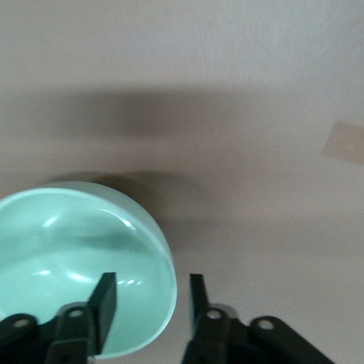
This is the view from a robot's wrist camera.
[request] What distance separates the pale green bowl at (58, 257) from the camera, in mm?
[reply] 222mm
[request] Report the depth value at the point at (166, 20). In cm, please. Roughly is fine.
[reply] 17cm
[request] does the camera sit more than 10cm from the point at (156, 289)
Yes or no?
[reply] yes
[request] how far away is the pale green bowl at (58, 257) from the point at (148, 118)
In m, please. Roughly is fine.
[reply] 0.13m
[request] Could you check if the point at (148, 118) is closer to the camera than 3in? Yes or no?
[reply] no
